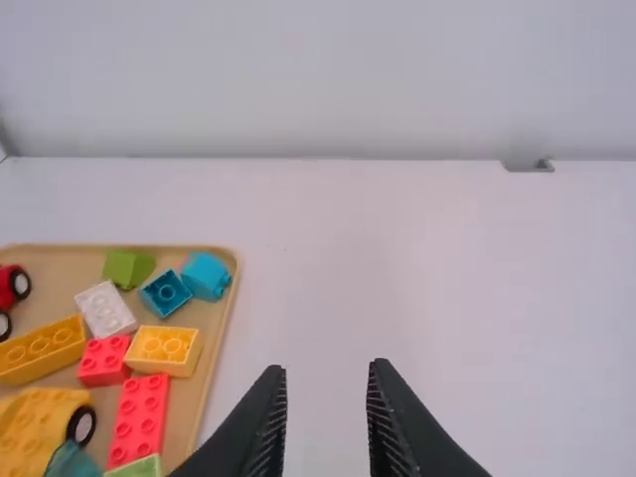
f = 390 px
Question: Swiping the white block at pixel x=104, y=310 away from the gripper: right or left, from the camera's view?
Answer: left

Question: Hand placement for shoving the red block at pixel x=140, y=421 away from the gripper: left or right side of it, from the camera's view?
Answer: right

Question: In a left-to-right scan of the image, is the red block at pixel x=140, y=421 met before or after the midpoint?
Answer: before

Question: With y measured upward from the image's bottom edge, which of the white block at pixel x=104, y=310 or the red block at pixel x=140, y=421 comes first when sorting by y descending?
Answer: the white block

